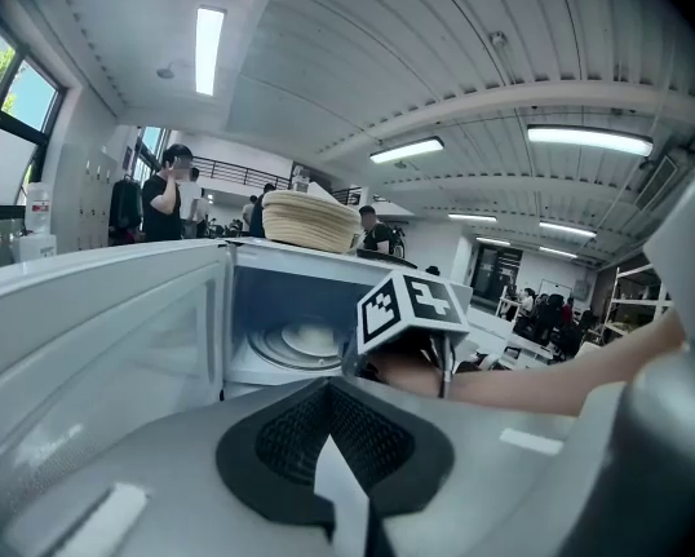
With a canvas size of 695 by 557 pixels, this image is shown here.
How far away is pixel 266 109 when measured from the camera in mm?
2038

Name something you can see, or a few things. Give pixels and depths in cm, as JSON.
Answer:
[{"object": "turntable", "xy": [295, 343], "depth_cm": 38.9}]

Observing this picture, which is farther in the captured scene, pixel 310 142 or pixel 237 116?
pixel 310 142

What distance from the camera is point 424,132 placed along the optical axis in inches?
87.02

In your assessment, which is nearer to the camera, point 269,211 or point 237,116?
point 269,211

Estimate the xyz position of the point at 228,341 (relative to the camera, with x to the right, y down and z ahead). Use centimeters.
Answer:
(-19.2, 10.2, 27.3)

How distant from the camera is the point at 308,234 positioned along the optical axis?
1.152 ft

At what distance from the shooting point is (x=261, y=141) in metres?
2.84

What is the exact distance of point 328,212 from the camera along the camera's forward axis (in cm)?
34.6

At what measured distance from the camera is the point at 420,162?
3081 mm

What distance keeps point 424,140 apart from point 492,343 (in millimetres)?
2196

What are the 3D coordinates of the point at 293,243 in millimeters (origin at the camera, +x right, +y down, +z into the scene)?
(-99, -66, 351)

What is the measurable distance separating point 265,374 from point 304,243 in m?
0.25

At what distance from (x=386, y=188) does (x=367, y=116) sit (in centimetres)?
225.4

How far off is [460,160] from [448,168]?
1.189ft

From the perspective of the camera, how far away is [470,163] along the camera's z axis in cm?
266.5

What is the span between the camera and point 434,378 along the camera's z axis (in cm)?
15.5

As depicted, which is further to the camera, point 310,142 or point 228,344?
point 310,142
